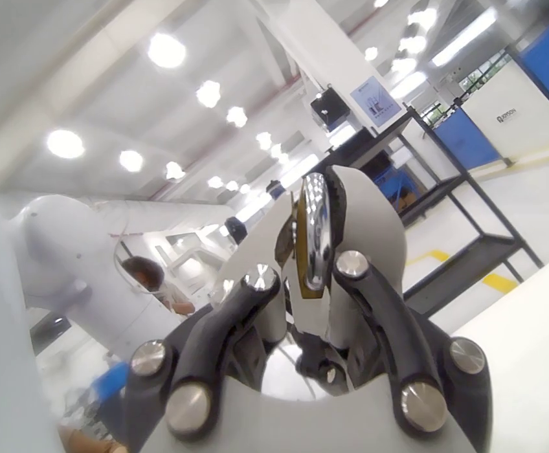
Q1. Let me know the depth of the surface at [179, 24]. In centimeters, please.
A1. Looks like 397.2 cm.

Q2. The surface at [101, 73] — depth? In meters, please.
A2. Roughly 3.807 m from the viewpoint.

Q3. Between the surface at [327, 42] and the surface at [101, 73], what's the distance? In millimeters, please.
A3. They're about 2771 mm apart.

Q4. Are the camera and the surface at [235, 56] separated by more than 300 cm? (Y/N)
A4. Y

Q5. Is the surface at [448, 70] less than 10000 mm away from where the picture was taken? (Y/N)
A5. Y

